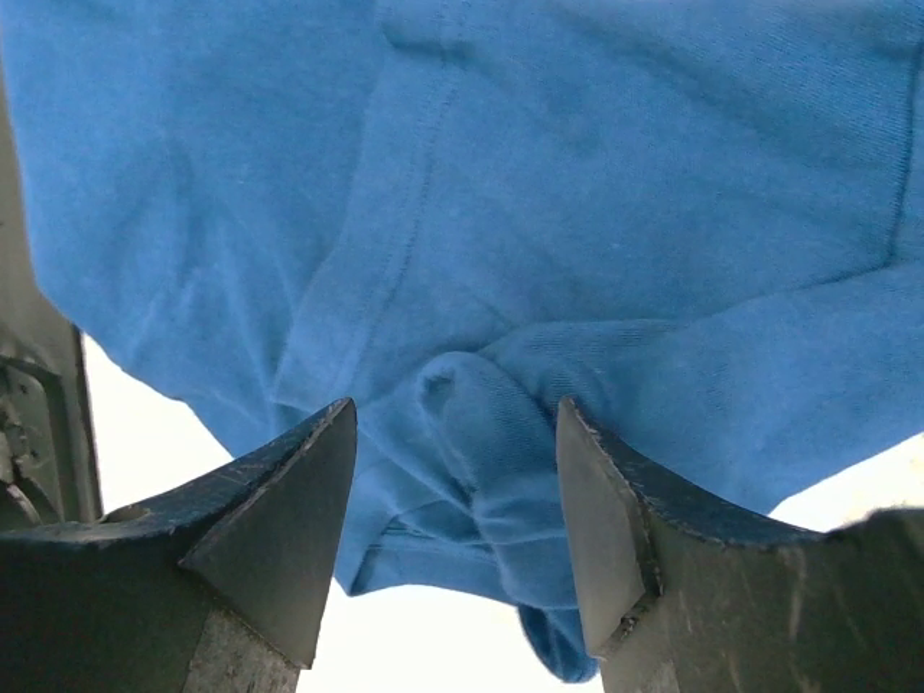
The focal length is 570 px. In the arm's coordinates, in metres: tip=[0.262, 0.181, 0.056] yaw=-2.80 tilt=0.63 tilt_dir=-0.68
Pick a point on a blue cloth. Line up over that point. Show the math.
Blue cloth: at (456, 215)
Spot straight below the gripper: (478, 386)
Offset right in the image ≈ -0.016 m
Offset up in the image ≈ 0.046 m
Image right, in the arm's axes = (cos(yaw), sin(yaw)) = (cos(-2.80), sin(-2.80)) = (-0.942, -0.335)
Image up, in the arm's axes = (-sin(yaw), cos(yaw)) = (0.335, -0.942)
Move = offset right × image right + offset up × image up = -0.016 × (-0.942, -0.335) + 0.046 × (0.335, -0.942) = (0.030, -0.038) m
Goal = tip + move = (0.262, 0.181) + (0.030, -0.038) = (0.292, 0.143) m
Length of the move = √(0.030² + (-0.038)²) = 0.048 m
Lined up to begin with (within 0.02 m)? 0.048 ≥ 0.02, so no
